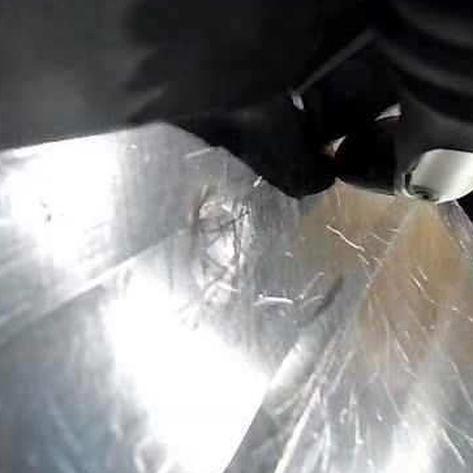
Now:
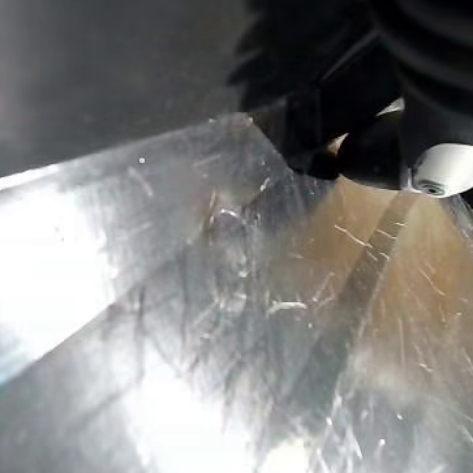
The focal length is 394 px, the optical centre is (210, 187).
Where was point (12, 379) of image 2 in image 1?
moved
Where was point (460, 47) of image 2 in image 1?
on the gripper
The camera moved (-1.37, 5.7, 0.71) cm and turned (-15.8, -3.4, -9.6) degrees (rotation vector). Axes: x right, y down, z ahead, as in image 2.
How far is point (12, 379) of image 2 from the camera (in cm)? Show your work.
Match in image 1: it moved, so can't triangulate
Depth by eye: about 8.3 cm
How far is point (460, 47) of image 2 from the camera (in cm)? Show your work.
Match in image 1: it moves with the camera, so can't triangulate
Depth by eye: about 6.4 cm
